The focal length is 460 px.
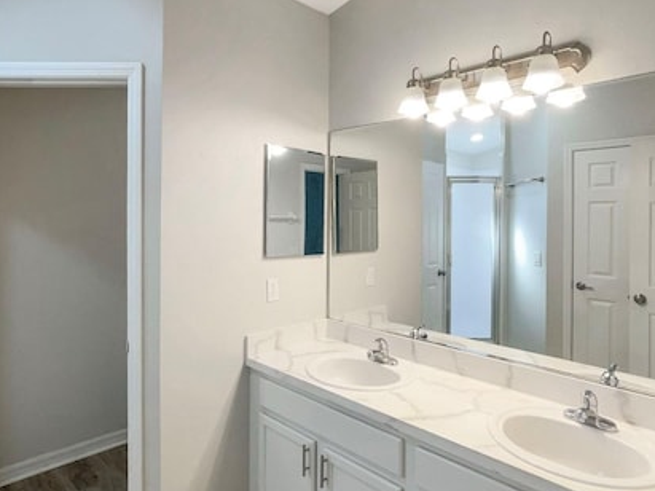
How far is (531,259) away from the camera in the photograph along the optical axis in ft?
5.85

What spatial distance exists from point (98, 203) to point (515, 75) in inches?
93.7

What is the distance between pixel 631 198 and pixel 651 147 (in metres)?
0.16

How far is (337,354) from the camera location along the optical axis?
217cm

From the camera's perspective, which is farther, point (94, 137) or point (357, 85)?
point (94, 137)

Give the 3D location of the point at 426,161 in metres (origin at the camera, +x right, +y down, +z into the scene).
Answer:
(0.45, -0.37, 2.14)

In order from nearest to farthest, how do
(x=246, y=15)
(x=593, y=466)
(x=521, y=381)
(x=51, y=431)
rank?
(x=593, y=466)
(x=521, y=381)
(x=246, y=15)
(x=51, y=431)

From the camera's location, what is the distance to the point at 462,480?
50.5 inches

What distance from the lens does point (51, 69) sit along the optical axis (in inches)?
71.3

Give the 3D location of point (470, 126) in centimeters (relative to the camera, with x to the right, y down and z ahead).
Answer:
(60, -49, 199)

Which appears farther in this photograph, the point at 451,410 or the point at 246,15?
the point at 246,15

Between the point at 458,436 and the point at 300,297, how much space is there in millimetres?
1192

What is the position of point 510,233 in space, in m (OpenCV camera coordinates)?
(0.72, -0.04, 1.84)

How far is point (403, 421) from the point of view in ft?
4.68

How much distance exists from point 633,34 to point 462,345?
124 centimetres

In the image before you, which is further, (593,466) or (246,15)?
(246,15)

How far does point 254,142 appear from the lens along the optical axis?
2.16 meters

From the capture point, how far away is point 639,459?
4.10 ft

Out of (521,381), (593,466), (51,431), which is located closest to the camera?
(593,466)

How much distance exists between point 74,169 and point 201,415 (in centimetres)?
170

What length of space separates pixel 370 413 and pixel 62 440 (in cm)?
215

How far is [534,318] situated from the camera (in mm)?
1769

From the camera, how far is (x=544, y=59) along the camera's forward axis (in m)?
1.62
